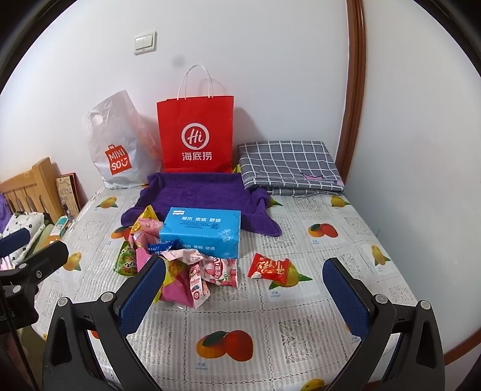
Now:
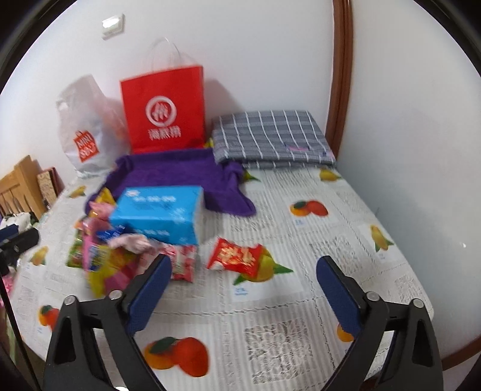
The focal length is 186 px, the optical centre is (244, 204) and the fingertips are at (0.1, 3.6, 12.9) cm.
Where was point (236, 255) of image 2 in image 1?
[271, 266]
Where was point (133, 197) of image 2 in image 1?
[181, 217]
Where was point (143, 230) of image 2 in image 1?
[192, 245]
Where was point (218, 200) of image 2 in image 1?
[251, 222]
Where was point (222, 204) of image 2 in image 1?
[254, 225]
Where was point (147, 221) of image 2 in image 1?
[198, 238]
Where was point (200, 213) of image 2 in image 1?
[240, 233]
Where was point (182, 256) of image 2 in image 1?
[227, 267]
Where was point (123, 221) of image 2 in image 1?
[174, 237]
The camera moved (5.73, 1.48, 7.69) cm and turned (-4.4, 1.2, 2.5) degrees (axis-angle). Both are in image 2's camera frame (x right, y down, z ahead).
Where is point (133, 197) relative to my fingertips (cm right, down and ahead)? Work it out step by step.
Same point in image 1: (181, 217)
Lens distortion: too large to triangulate
Estimated depth ≈ 28.3 cm
Right of the camera ≈ -19.3 cm
Down from the camera ≈ -1.2 cm
From the fingertips = (right, down, depth) - fingertips = (-19.3, -1.2, 28.3) - (0.1, 3.6, 12.9) = (-19.4, -4.8, 15.4) cm
Would the fingertips close on that exact spot? no
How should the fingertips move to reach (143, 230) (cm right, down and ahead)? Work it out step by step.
Same point in image 1: (192, 245)
Lens distortion: too large to triangulate
Estimated depth ≈ 26.3 cm
Right of the camera ≈ -16.1 cm
Down from the camera ≈ 4.1 cm
From the fingertips = (right, down, depth) - fingertips = (-16.1, 4.1, 26.3) - (0.1, 3.6, 12.9) = (-16.2, 0.5, 13.4) cm
Would the fingertips close on that exact spot? no
